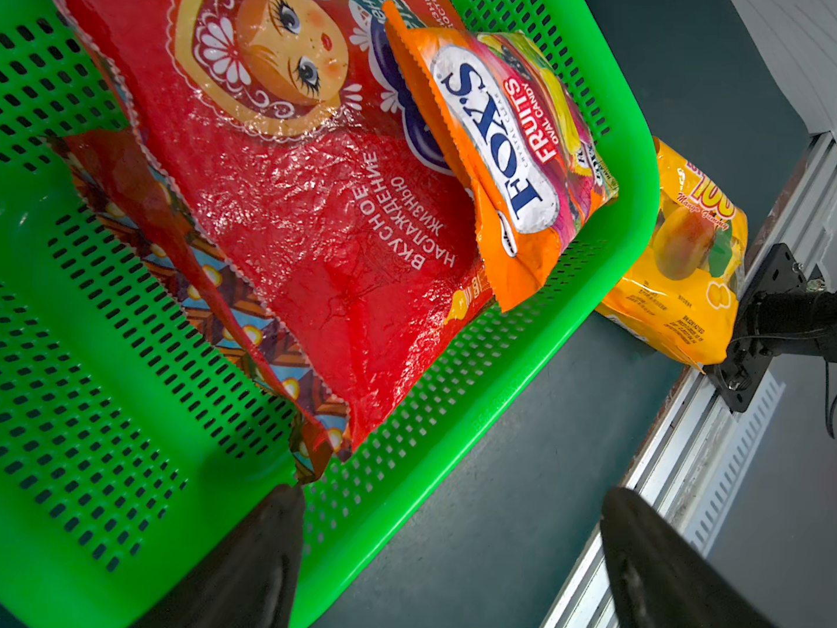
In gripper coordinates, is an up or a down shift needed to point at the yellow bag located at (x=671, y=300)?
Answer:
In the gripper's own frame, pointing straight at the yellow bag located at (x=671, y=300) requires the gripper to move down.
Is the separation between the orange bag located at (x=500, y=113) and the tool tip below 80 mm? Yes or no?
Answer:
no
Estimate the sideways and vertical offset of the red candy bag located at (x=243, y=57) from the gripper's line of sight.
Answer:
86 mm to the left and 95 mm up.
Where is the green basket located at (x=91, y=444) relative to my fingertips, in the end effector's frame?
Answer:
Shift 168 mm to the left, 54 mm down and 69 mm forward.
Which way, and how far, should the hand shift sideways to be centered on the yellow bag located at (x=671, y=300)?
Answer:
It comes to 167 mm to the right.
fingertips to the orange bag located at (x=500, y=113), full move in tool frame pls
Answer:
The hand-frame displacement from the fingertips to the orange bag located at (x=500, y=113) is 24 mm to the right, 72 mm up and 154 mm forward.
